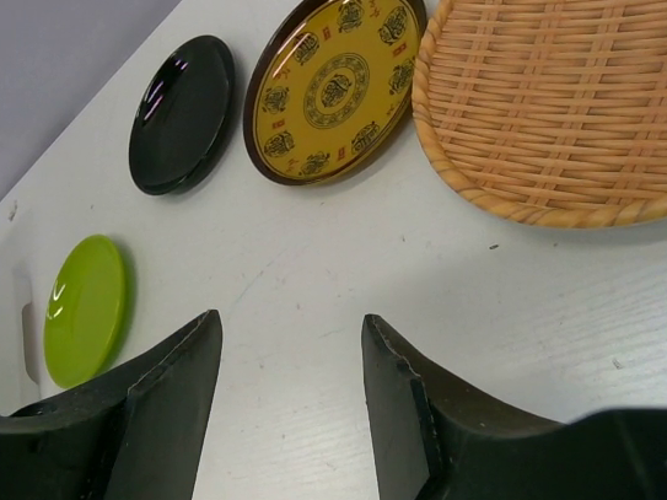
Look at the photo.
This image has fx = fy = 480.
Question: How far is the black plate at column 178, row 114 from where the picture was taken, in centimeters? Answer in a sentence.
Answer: The black plate at column 178, row 114 lies at roughly 44.0 cm from the camera.

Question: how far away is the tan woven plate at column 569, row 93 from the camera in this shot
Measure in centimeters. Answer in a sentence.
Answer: The tan woven plate at column 569, row 93 lies at roughly 22.6 cm from the camera.

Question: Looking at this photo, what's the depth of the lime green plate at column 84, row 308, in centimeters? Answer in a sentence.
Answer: In this image, the depth of the lime green plate at column 84, row 308 is roughly 47.2 cm.

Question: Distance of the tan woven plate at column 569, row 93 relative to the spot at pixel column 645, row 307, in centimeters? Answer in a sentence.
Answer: The estimated distance from the tan woven plate at column 569, row 93 to the spot at pixel column 645, row 307 is 10.1 cm.

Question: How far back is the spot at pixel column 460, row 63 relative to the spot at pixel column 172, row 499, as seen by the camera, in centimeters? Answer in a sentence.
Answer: Along the optical axis, the spot at pixel column 460, row 63 is offset behind the spot at pixel column 172, row 499 by 16.1 cm.

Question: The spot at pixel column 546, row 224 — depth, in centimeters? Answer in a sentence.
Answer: Measured from the camera, the spot at pixel column 546, row 224 is 20.2 cm away.

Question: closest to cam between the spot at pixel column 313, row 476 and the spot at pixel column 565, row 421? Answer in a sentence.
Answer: When the spot at pixel column 313, row 476 and the spot at pixel column 565, row 421 are compared by distance to the camera, the closer is the spot at pixel column 565, row 421.

